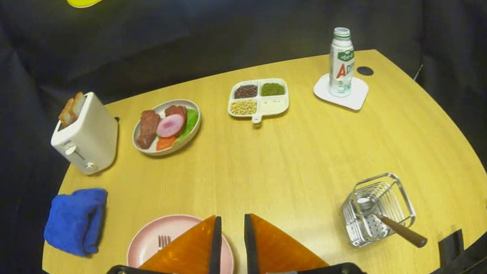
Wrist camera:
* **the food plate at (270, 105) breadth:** 16.2 centimetres
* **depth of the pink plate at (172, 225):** 33.9 centimetres
